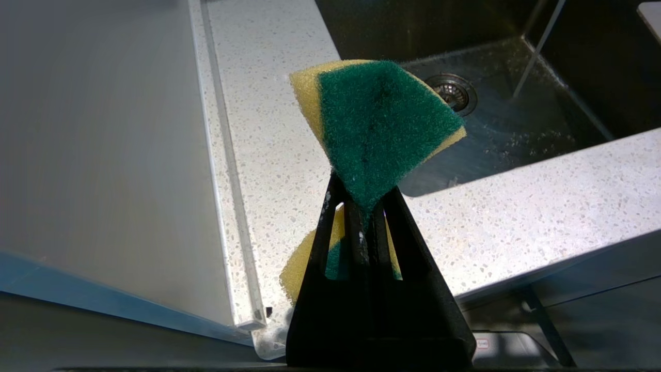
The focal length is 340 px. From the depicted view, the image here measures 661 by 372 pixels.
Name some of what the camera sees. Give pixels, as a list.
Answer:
- green-and-yellow sponge (382, 124)

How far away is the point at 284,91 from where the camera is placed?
42.0 cm

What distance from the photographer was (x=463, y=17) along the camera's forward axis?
670mm

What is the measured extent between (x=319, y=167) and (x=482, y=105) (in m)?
0.479

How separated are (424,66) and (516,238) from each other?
0.521 m

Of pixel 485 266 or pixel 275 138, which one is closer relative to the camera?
pixel 485 266

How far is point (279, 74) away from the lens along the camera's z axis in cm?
44.0

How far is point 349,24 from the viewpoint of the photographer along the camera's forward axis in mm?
620

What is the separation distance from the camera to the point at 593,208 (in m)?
0.323

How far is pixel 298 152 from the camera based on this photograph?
14.71 inches

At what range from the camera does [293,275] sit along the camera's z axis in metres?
0.304

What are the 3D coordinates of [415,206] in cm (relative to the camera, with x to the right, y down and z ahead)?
(8.2, 1.6, 32.8)

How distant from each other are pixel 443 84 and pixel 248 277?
59.5 cm

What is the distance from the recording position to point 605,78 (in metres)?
0.616

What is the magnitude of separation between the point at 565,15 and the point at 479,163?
14.40 inches

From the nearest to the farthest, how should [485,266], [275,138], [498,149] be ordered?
[485,266]
[275,138]
[498,149]

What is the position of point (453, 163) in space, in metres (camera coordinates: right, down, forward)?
(0.220, -0.051, 0.605)

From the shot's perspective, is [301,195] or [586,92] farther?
[586,92]
